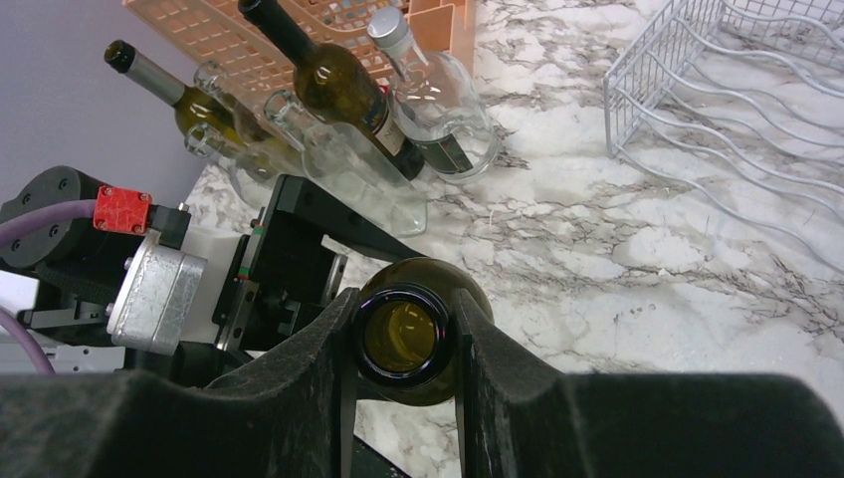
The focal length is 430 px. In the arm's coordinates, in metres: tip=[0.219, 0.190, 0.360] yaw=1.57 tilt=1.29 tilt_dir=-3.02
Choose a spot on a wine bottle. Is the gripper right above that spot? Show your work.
Wine bottle: at (402, 333)
Where the gripper would land: (551, 376)
Offset right in the image ≈ 0.006 m (measured parallel to the ground, though from here the point appears left of the landing spot)
Offset up in the image ≈ -0.016 m (measured parallel to the ground, though from here the point appears above the landing spot)
Image right, in the arm's axes = (cos(yaw), sin(yaw)) = (cos(1.57), sin(1.57)) = (0.001, 1.000)
Image up, in the arm's axes = (-sin(yaw), cos(yaw)) = (-1.000, 0.001)
Move = offset right * image right + offset up * image up = 0.006 * (0.001, 1.000) + (-0.016) * (-1.000, 0.001) = (0.016, 0.006) m
Goal = tip + move = (0.219, 0.190) + (0.016, 0.006) = (0.235, 0.196) m
Length of the move = sqrt(0.016^2 + 0.006^2) = 0.017 m
Lined up (within 0.02 m)? 0.017 < 0.02, so yes
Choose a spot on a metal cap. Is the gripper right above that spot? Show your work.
Metal cap: at (388, 29)
Where the gripper would land: (551, 376)
Offset right in the image ≈ -0.067 m
Offset up in the image ≈ 0.261 m
Image right, in the arm's axes = (cos(yaw), sin(yaw)) = (cos(1.57), sin(1.57)) = (0.001, 1.000)
Image up, in the arm's axes = (-sin(yaw), cos(yaw)) = (-1.000, 0.001)
Move = offset right * image right + offset up * image up = -0.067 * (0.001, 1.000) + 0.261 * (-1.000, 0.001) = (-0.261, -0.067) m
Goal = tip + move = (0.219, 0.190) + (-0.261, -0.067) = (-0.042, 0.123) m
Length of the move = sqrt((-0.261)^2 + (-0.067)^2) = 0.269 m
Lined up (within 0.02 m)? 0.269 >= 0.02, so no
